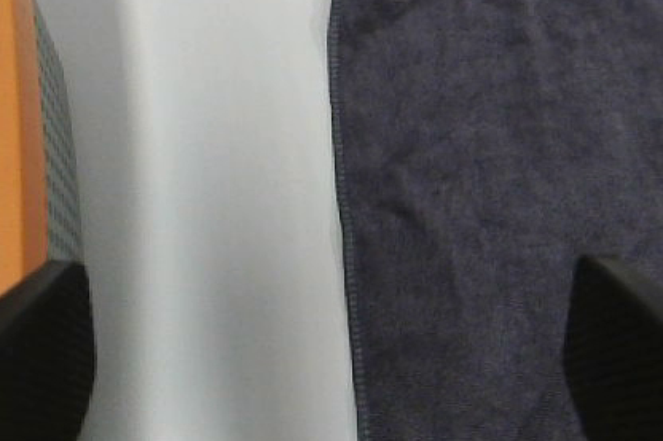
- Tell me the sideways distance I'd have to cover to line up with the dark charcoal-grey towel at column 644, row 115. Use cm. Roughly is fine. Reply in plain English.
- The side offset from the fingertips to the dark charcoal-grey towel works out to 19 cm right.
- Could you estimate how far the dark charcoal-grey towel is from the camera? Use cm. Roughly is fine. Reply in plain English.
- Looking through the camera, the dark charcoal-grey towel is about 46 cm away.
